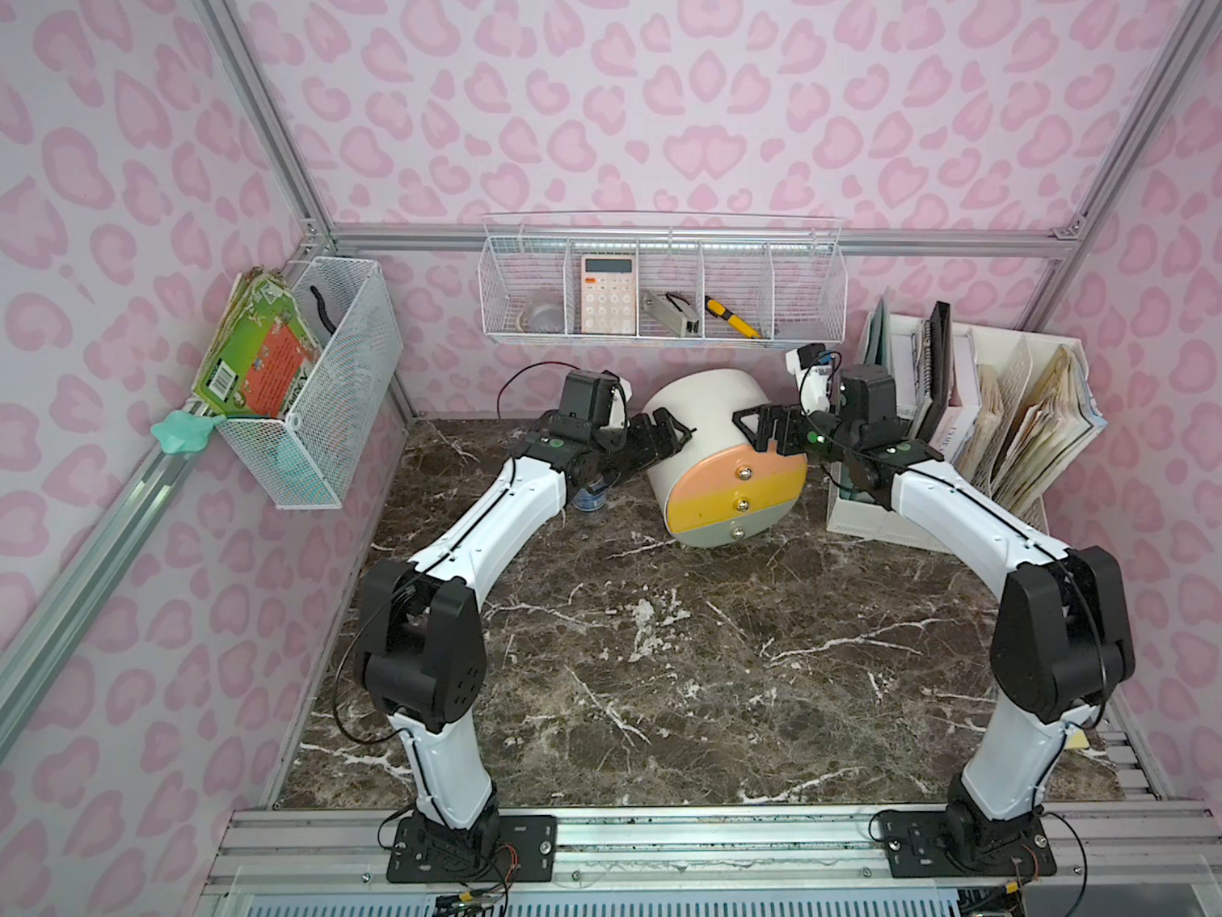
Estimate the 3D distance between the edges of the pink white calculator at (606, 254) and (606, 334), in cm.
12.7
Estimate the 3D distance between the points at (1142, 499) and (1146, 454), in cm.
6.5
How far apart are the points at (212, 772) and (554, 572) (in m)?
0.498
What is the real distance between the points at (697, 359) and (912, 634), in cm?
61.7
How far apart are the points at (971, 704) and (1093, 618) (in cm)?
40.5
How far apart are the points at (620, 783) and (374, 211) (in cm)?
92.1
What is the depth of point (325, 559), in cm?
100.0
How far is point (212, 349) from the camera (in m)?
0.666
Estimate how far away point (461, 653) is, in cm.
48.6
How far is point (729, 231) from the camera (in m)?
0.974
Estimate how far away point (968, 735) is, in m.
0.833
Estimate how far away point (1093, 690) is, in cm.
50.3
